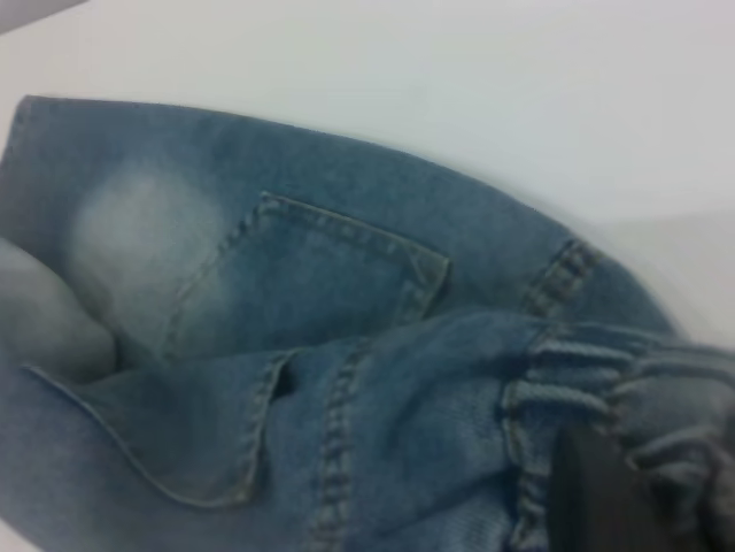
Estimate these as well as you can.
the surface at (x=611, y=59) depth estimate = 8.8 inches
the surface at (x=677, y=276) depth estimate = 7.7 inches
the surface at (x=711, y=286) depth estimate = 7.5 inches
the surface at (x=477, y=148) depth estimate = 9.7 inches
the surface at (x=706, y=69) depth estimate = 8.1 inches
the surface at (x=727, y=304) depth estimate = 7.3 inches
